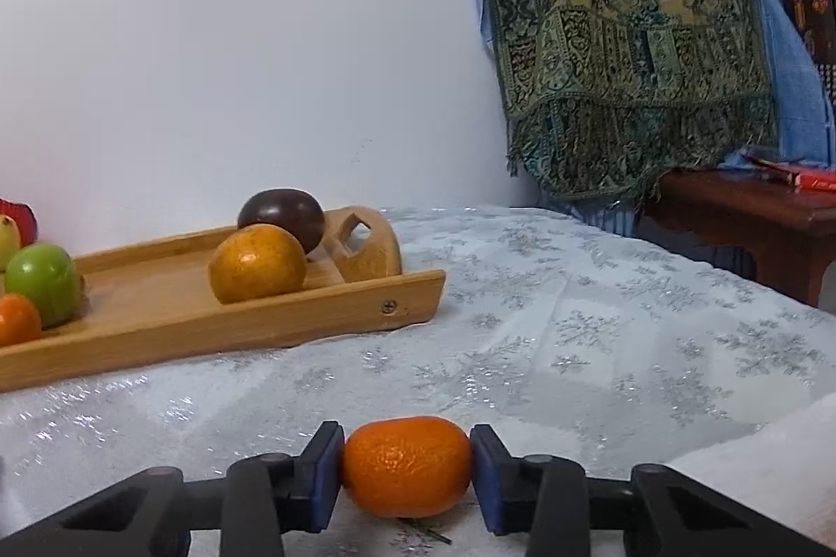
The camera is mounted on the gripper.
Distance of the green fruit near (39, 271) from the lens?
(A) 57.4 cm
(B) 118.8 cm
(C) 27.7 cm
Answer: C
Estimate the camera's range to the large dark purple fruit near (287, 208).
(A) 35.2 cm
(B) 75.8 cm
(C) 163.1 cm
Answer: A
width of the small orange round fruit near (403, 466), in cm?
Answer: 3.1 cm
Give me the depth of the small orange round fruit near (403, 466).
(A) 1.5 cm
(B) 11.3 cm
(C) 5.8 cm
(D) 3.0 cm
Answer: B
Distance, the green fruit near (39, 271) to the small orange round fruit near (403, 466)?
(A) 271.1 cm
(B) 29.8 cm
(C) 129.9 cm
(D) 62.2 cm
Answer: B
